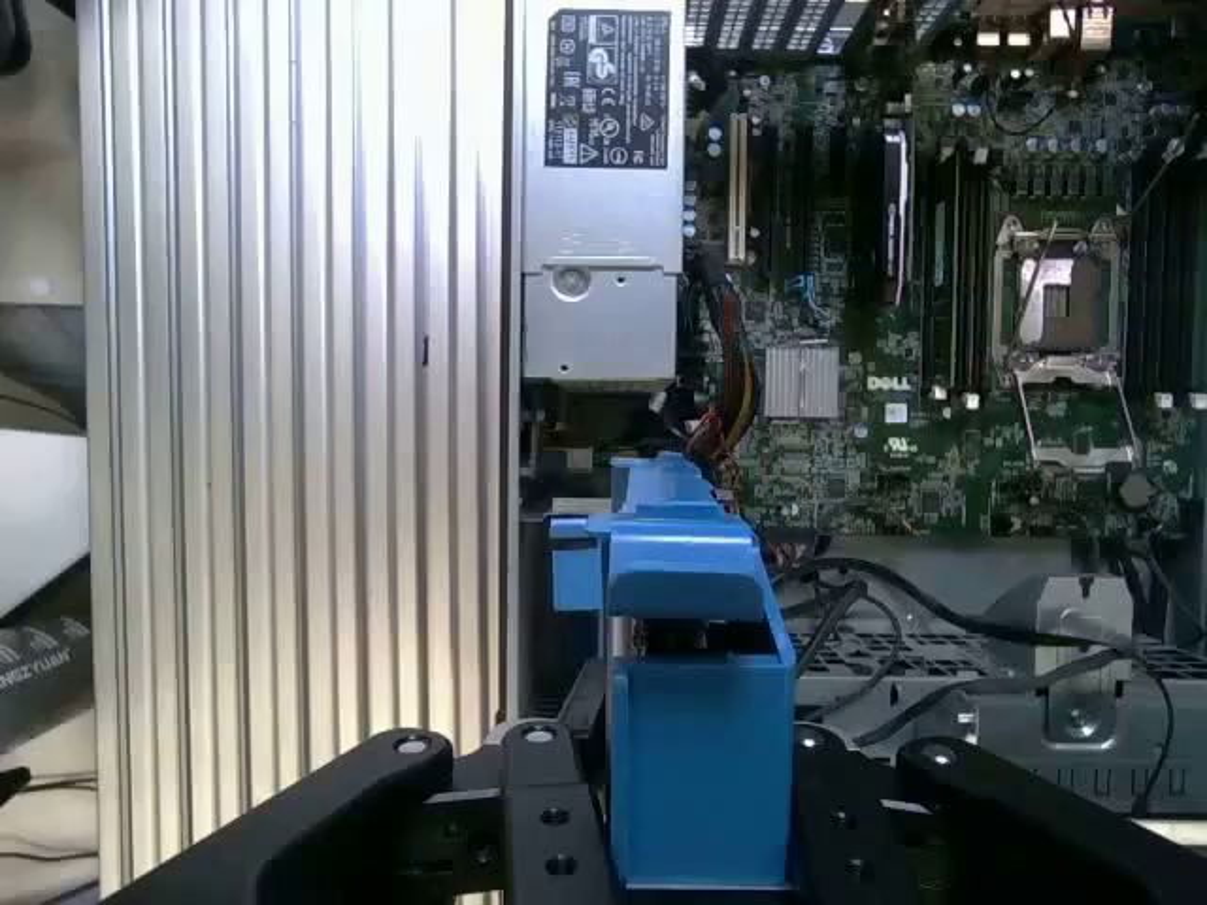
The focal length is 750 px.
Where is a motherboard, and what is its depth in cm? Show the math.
Pixel: (932, 406)
Edge pixels: (945, 65), (945, 532)
Apparent size = 532 - 65 = 467 px
True size ~ 27.5 cm
Distance from the camera = focal length * true size / apparent size = 750 * 27.5 / 467 = 44.2 cm
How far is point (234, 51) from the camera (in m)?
0.466
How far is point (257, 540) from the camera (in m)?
0.471
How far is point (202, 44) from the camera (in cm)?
46.5
